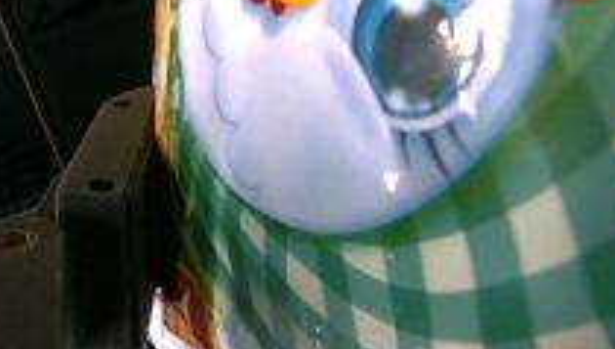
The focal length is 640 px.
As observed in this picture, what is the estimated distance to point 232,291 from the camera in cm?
8.3

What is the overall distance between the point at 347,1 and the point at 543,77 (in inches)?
0.82

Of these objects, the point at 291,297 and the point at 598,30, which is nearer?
the point at 598,30

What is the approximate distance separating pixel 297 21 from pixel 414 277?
0.029m

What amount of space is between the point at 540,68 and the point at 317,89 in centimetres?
2.3

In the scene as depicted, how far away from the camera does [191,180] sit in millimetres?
87

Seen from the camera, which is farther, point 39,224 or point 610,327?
point 39,224

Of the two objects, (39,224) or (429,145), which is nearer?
(429,145)

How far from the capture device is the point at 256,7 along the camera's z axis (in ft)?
0.237

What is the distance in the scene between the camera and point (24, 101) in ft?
5.684

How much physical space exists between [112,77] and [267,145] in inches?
75.31

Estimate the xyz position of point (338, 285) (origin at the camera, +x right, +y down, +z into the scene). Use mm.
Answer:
(3, 12, 69)

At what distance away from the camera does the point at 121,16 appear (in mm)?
1753

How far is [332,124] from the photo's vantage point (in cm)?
6.6

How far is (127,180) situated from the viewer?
8.9cm

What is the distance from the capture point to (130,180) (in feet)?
0.297

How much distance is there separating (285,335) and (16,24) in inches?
44.30

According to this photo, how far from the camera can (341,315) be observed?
0.070m

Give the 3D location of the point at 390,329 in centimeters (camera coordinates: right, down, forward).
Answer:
(0.8, 1.5, 6.6)

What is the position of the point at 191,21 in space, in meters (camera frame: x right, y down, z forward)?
(-0.015, -0.020, 0.082)
